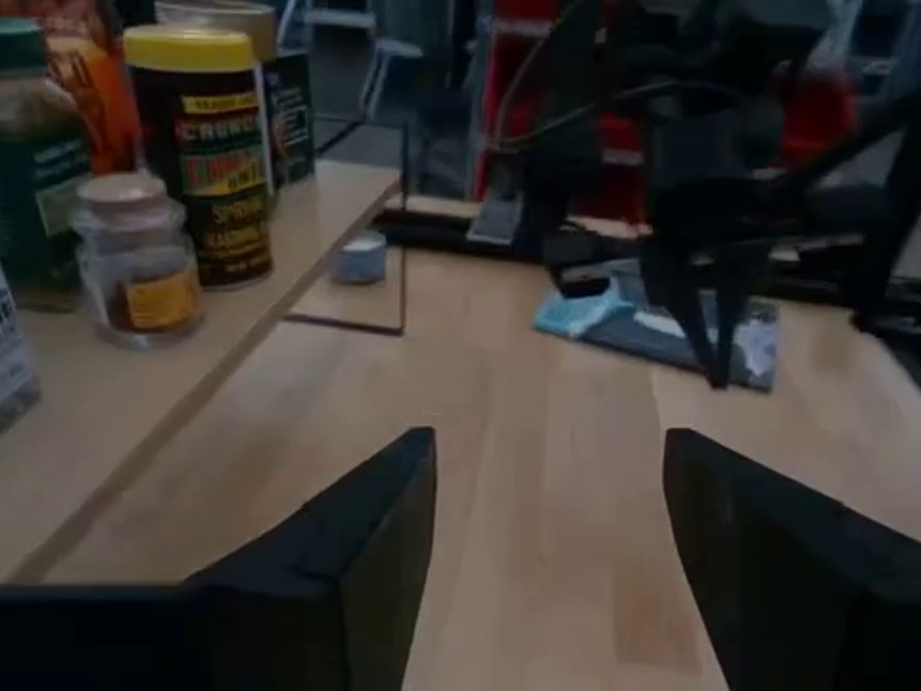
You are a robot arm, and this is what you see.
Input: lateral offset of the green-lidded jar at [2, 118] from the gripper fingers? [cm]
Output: left: 18.9
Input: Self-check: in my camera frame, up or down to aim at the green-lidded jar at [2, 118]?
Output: up
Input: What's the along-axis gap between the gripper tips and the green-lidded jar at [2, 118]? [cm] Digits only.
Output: 14.0
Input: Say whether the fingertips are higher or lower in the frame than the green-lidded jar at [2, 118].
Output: lower
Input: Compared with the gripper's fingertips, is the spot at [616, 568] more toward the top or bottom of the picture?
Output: bottom
